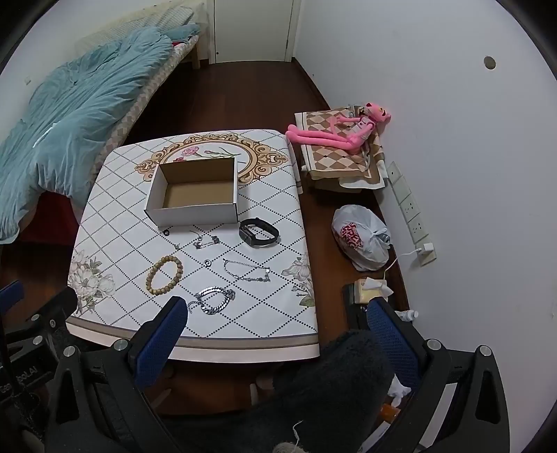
depth of the spot at pixel (422, 142) (centimeters): 58.6
distance between the spot at pixel (211, 162) and the spot at pixel (313, 201) (centimeters): 67.0
the spot at pixel (274, 89) z distance from camera (centimeters): 149.2
closest to lens, the spot at pixel (211, 81) or the spot at pixel (313, 201): spot at pixel (313, 201)
nearer the camera, the spot at pixel (224, 164) or the spot at pixel (364, 240): spot at pixel (224, 164)
the spot at pixel (211, 162) z distance from camera (centimeters): 41.8
distance from the spot at pixel (211, 81) to the spot at pixel (364, 240) (centimeters): 189.6
